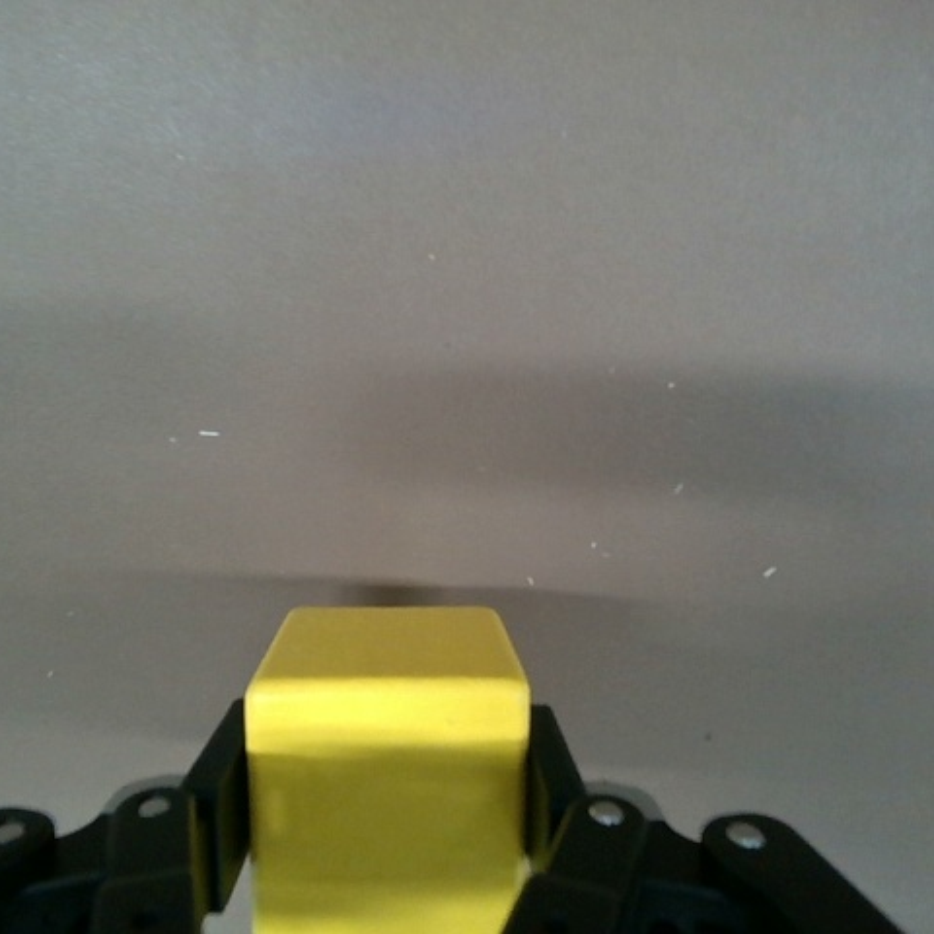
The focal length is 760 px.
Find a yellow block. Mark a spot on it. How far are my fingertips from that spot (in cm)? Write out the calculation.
Where the fingertips would meet: pixel (399, 744), depth ≈ 16.4 cm
Yellow block: pixel (386, 715), depth ≈ 13.1 cm
Ahead = object depth - fingertip depth = 13.1 - 16.4 = -3.3 cm
Right of the fingertips ≈ 0.0 cm
Down from the fingertips ≈ -1.7 cm
Straight-line distance = √(ahead² + right² + down²) = √((-3.3)² + 0.0² + (-1.7)²) = 3.7 cm
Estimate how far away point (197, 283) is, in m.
0.177
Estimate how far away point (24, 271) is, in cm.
17.6
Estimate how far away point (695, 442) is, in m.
0.187
